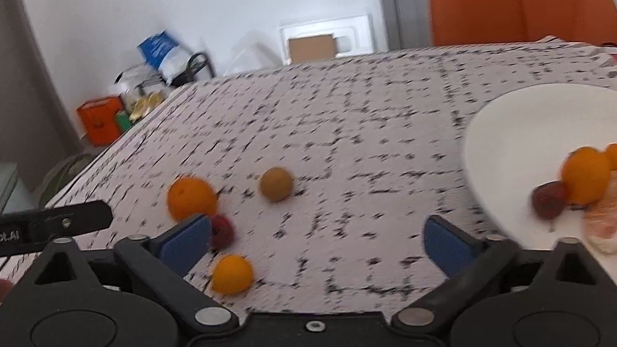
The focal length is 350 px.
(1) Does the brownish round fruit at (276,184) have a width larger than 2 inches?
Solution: No.
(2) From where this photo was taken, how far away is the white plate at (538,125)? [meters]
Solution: The white plate at (538,125) sits about 0.235 meters away.
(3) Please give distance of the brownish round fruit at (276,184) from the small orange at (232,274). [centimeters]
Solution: Approximately 8.3 centimeters.
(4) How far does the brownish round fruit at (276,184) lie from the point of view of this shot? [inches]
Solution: The depth is 10.0 inches.
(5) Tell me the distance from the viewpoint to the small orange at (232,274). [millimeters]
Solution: The camera is 188 millimeters from the small orange at (232,274).
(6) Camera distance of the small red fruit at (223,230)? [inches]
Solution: 8.8 inches from the camera.
